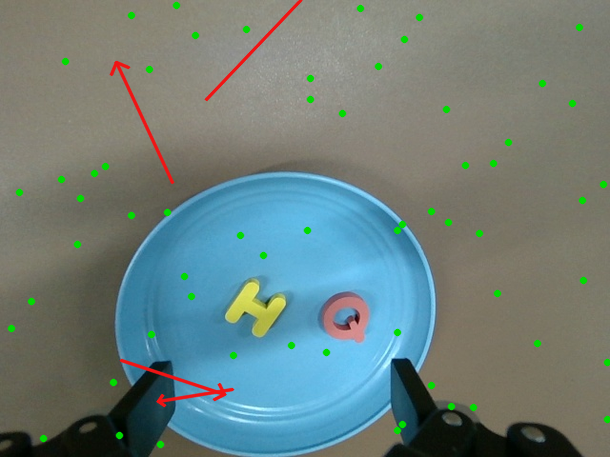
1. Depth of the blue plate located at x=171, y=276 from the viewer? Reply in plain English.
22.8cm.
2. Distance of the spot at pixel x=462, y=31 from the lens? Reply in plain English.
Roughly 21.7cm from the viewpoint.
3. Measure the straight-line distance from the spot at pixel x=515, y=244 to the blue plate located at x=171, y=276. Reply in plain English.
Around 23.6cm.
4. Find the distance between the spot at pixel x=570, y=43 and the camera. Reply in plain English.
About 22.8cm.
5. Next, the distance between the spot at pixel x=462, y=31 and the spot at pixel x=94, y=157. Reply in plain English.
That's roughly 22.7cm.
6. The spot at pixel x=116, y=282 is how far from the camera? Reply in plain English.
Depth: 23.0cm.
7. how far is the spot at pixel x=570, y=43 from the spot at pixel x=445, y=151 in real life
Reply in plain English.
Somewhere around 10.0cm.
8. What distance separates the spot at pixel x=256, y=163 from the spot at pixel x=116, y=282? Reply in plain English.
About 11.6cm, straight-line.
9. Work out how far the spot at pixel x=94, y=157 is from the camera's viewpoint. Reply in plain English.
Maybe 20.9cm.
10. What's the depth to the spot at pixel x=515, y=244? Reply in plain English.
It's 26.2cm away.
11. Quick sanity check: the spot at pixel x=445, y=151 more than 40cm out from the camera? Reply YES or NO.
NO.
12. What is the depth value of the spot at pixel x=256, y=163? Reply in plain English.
The depth is 22.2cm.
